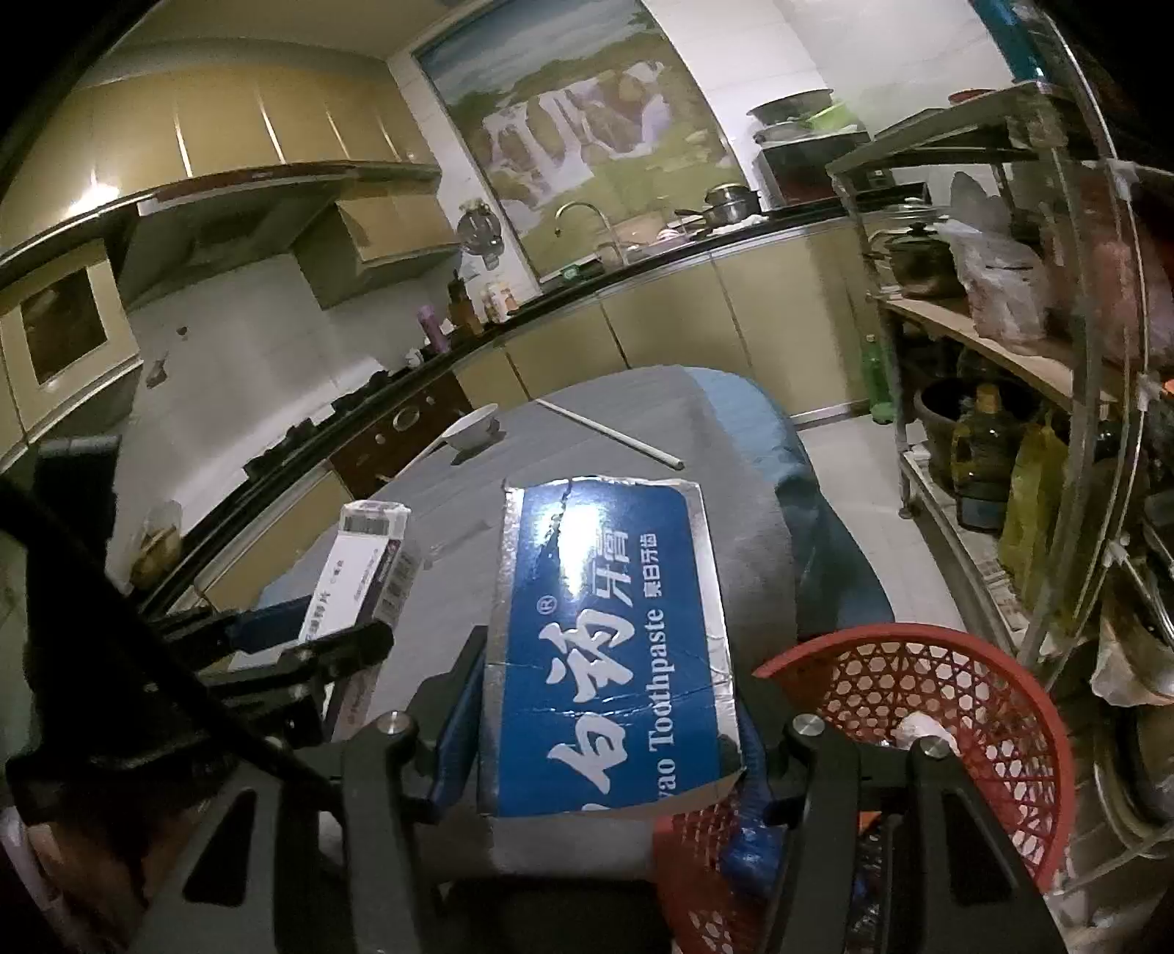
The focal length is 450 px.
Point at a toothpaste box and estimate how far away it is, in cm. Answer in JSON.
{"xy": [609, 684], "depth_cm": 8.9}
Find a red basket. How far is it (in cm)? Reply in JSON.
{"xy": [862, 677], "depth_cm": 25.8}
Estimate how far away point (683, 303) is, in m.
1.417
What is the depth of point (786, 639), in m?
0.280
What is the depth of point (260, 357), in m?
1.234
